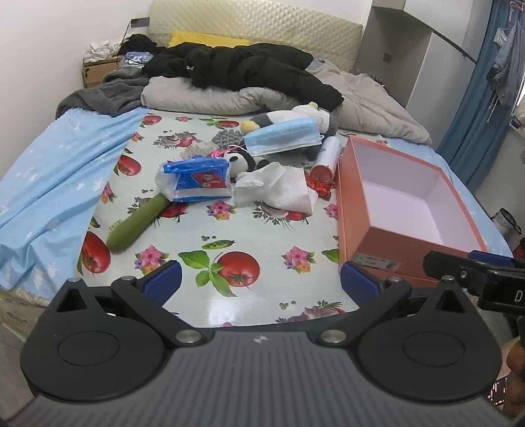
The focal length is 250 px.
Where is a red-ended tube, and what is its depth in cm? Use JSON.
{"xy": [325, 158], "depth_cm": 60.4}
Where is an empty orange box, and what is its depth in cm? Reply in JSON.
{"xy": [407, 204], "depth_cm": 60.1}
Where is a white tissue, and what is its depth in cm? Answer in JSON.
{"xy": [279, 192], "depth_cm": 50.4}
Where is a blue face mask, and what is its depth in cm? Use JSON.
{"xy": [282, 136], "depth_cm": 56.1}
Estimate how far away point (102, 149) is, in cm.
54.6
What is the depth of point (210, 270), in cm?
37.5
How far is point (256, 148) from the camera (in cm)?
56.5
